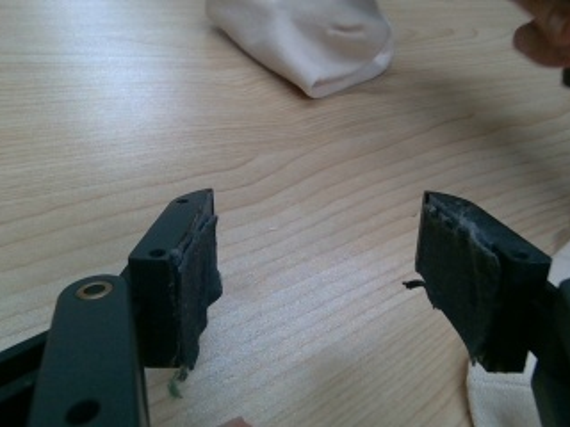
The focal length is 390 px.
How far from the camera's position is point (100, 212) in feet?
0.398

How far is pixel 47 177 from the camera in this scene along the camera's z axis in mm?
124

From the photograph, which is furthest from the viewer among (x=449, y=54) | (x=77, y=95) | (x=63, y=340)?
(x=449, y=54)

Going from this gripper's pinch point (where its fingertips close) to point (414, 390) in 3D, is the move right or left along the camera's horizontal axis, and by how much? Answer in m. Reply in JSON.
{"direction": "right", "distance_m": 0.029}

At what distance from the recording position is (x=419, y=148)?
0.199m

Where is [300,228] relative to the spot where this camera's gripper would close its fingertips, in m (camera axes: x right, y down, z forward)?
(-0.003, -0.001, 0.029)

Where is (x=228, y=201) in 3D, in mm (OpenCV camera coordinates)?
(-20, -4, 140)

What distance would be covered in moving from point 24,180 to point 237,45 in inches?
5.42

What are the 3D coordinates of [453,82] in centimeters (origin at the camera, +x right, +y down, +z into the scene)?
(11.5, -9.0, 26.5)

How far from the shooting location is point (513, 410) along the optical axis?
0.390 feet

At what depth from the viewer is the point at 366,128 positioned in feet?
0.644

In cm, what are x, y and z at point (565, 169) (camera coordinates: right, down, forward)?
(16.7, -2.6, 23.1)

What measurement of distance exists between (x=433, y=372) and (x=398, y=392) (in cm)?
1.5

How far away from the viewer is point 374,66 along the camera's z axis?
23.1 centimetres

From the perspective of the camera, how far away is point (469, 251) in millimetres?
76

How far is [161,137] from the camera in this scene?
0.151 m

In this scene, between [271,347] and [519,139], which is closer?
[271,347]

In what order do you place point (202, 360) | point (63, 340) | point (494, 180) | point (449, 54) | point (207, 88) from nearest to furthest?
point (63, 340) < point (202, 360) < point (207, 88) < point (494, 180) < point (449, 54)

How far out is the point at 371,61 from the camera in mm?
226

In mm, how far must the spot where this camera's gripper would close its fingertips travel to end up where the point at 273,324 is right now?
29

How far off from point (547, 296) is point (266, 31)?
0.623 feet

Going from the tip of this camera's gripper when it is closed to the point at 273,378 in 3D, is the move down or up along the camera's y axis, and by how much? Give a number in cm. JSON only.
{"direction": "down", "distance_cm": 3.8}

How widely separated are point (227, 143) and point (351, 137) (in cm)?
6.4

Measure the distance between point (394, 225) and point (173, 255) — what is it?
10.9cm

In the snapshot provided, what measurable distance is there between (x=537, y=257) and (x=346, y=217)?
88 mm

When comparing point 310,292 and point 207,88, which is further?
point 207,88

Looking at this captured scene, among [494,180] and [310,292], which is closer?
[310,292]
